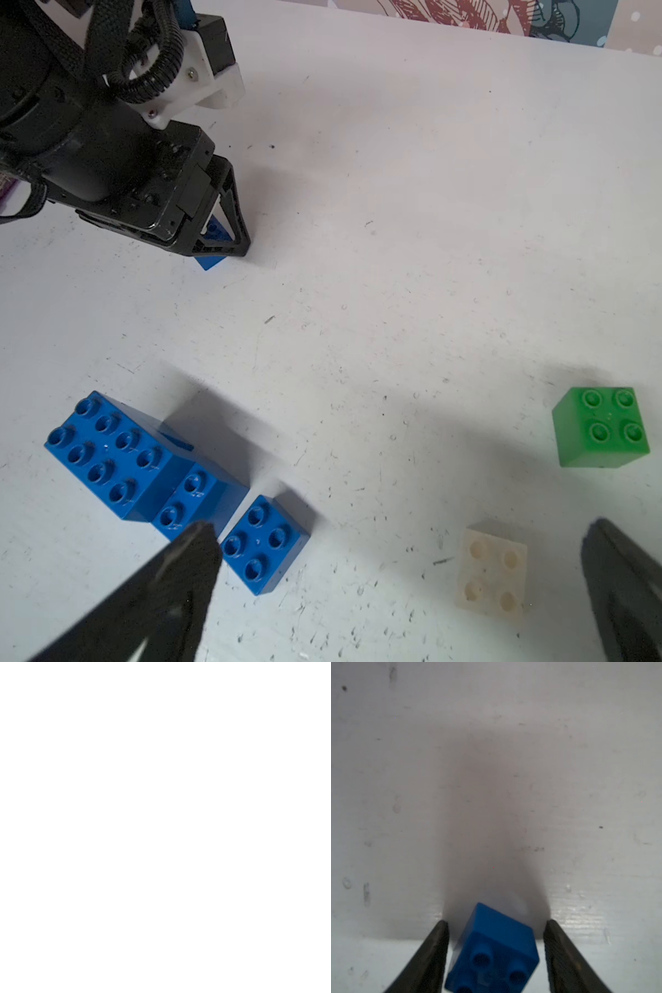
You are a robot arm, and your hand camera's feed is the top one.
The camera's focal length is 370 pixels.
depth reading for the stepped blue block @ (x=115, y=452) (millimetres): 205
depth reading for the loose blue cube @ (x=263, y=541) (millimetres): 203
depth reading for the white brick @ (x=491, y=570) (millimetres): 166
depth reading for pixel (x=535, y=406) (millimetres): 213
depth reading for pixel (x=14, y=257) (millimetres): 391
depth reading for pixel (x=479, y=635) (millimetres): 174
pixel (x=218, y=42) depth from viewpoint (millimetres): 263
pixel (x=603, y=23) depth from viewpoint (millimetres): 365
